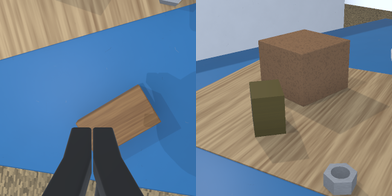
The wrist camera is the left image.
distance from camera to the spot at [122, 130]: 35.0 centimetres.
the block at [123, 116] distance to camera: 34.8 centimetres.
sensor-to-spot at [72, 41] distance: 36.8 centimetres.
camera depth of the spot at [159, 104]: 37.2 centimetres.
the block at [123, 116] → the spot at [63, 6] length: 15.3 centimetres.
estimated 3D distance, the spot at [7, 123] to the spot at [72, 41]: 13.6 centimetres.
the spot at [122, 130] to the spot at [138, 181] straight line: 8.0 centimetres.
